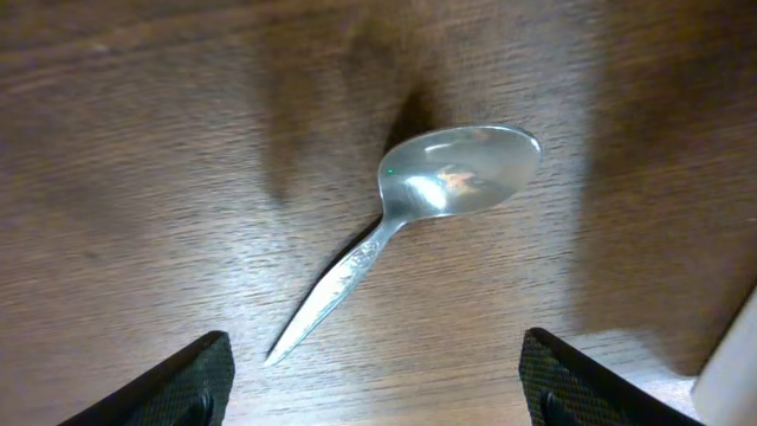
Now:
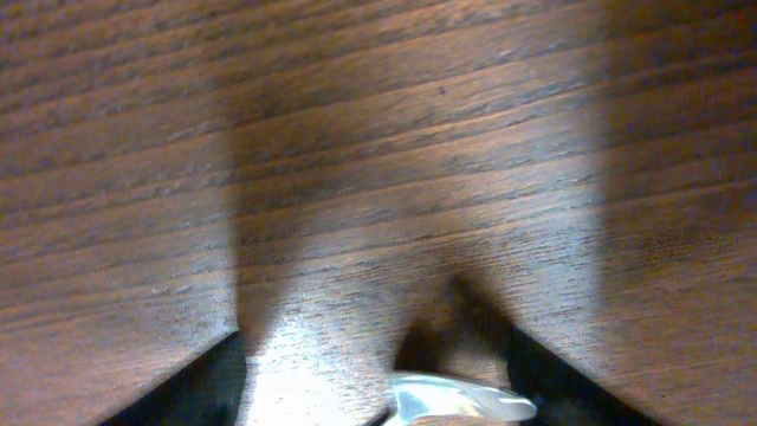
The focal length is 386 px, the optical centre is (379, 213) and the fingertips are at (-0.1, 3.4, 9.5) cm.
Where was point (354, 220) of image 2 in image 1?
out of view
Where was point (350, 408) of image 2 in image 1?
[330, 217]
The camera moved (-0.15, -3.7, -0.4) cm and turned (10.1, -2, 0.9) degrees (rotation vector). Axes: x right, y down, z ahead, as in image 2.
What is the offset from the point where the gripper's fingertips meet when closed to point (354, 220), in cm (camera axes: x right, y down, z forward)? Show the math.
In image 1: out of view, so can't triangulate
Depth by eye ≈ 7.9 cm
Right of the camera = (x − centre x) × depth ÷ focal length = (354 − 379) × 7.9 ÷ 386 = -0.5 cm
Down from the camera = (y − centre y) × depth ÷ focal length = (220 − 213) × 7.9 ÷ 386 = 0.1 cm
Offset = (right, down, depth) − fingertips = (-0.5, 0.1, 7.9) − (-0.1, 3.4, 9.5) = (-0.4, -3.3, -1.6) cm
If I closed now, would that point be between the fingertips? no
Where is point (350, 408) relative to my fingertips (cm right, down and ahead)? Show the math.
In image 1: (330, 217)
Lens distortion: small
With the camera's turn undone = (330, 217) rotated by (-10.1, 2, -0.9) degrees = (344, 286)
Disparity in y = 286 − 408 = -122 px
Pixels from centre = 286 − 213 = 73 px
Depth = (focal length × move down − pixels from centre × move ahead) ÷ disparity = (386 × (-3.7) − 73 × (-0.4)) ÷ (-122) = (-1428.2 − (-29.2)) ÷ (-122) = -1399 ÷ (-122) = 11.5 cm
Right of the camera = (x − centre x) × depth ÷ focal length = (350 − 379) × 11.5 ÷ 386 = -0.9 cm
Down from the camera = (y − centre y) × depth ÷ focal length = (408 − 213) × 11.5 ÷ 386 = 5.8 cm
Offset = (right, down, depth) − fingertips = (-0.9, 5.8, 11.5) − (-0.1, 3.4, 9.5) = (-0.8, 2.4, 2.0) cm
If I closed now, would that point be between the fingertips? no
